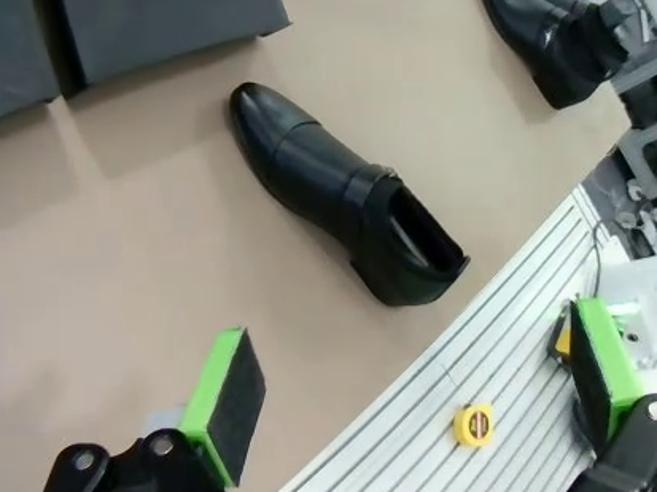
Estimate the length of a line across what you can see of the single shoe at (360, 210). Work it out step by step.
True size ≈ 27.0 cm
Opposite edges: (235, 89), (444, 291)
Apparent size = √((444 - 235)² + (291 - 89)²) = 291 px
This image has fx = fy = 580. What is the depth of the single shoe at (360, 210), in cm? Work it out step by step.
Distance from the camera = focal length × true size / apparent size = 580 × 27.0 / 291 = 53.8 cm
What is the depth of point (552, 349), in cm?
91.4
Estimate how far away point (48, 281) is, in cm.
38.3
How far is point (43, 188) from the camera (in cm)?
40.4
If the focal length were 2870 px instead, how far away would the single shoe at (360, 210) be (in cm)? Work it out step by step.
Distance from the camera = focal length × true size / apparent size = 2870 × 27.0 / 291 = 266.3 cm
